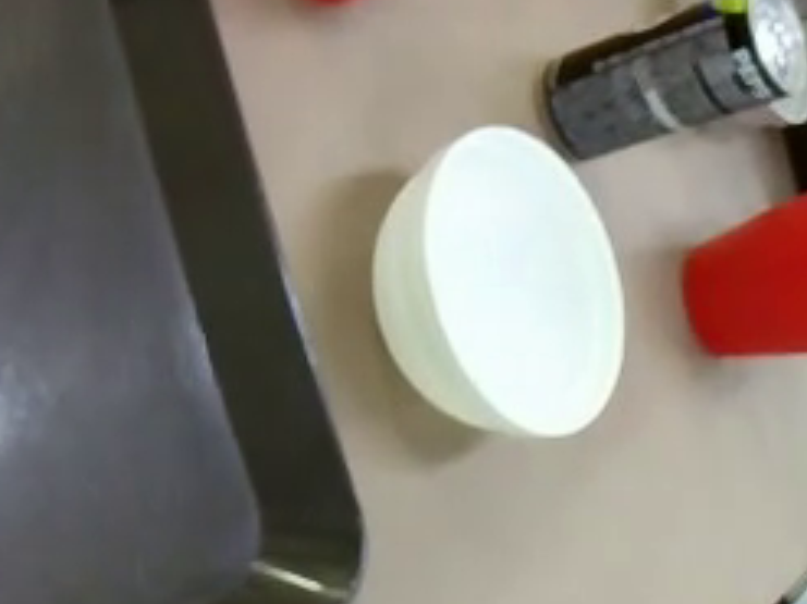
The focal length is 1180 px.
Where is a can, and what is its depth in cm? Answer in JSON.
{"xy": [717, 57], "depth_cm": 46.7}
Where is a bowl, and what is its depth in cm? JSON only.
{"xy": [501, 308], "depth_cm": 43.2}
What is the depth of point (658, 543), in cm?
55.2
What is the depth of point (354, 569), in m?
0.370
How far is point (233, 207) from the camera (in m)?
0.362
